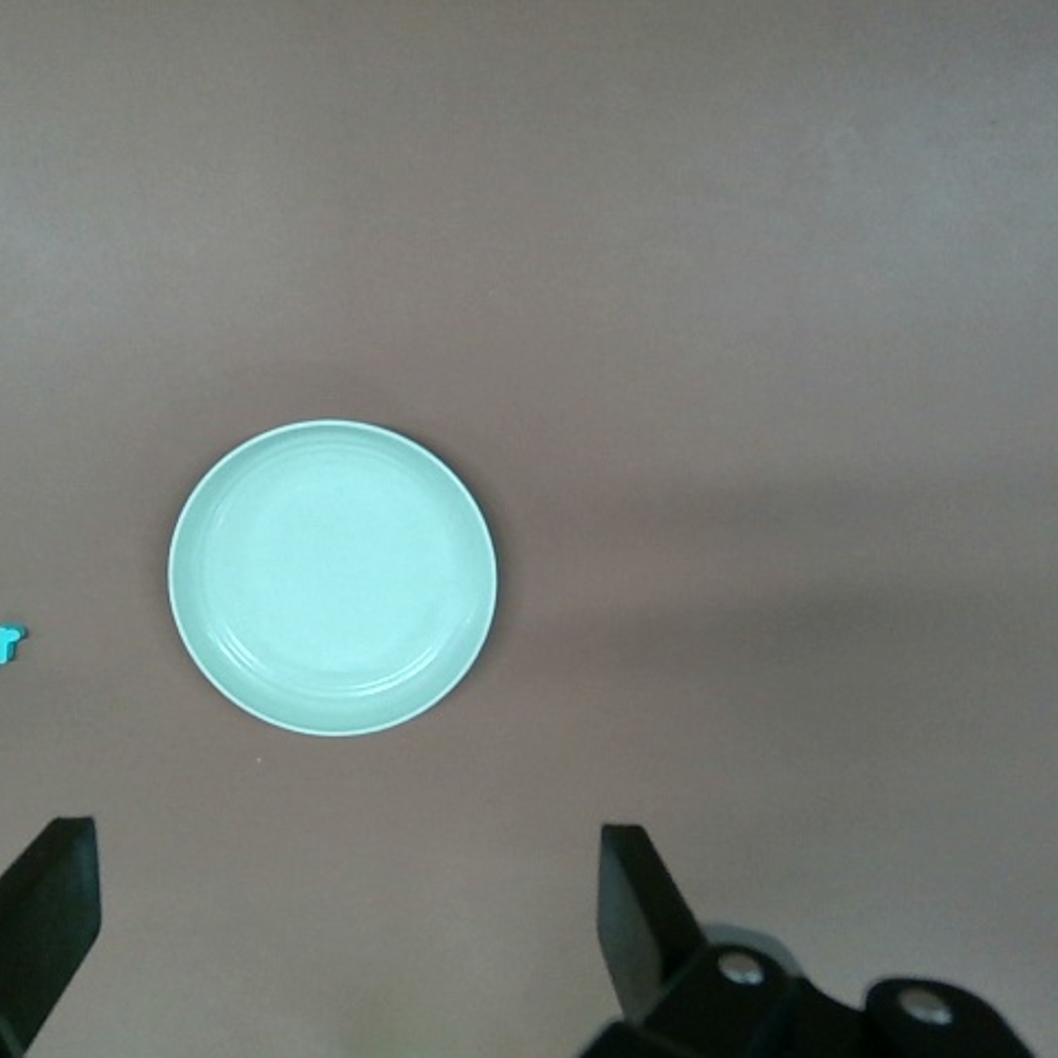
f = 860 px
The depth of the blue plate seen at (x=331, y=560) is 53.4 centimetres.
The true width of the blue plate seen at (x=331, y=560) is 19.6 centimetres.
